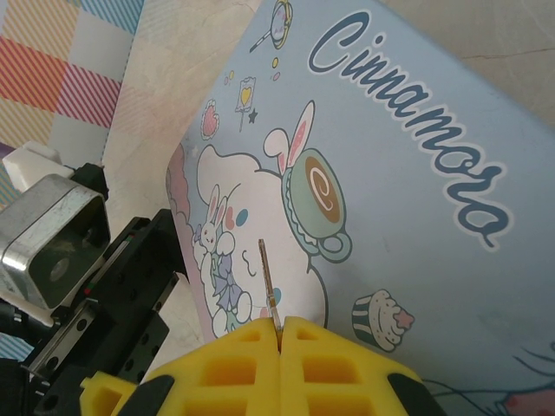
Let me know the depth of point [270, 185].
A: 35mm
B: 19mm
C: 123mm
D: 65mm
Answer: C
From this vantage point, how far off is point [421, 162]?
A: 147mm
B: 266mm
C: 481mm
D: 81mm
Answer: D
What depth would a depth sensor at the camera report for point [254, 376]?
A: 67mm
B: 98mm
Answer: A
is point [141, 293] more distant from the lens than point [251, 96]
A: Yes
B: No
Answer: A
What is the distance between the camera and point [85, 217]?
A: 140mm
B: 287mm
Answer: A
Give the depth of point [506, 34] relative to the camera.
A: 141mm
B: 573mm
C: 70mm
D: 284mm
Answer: A
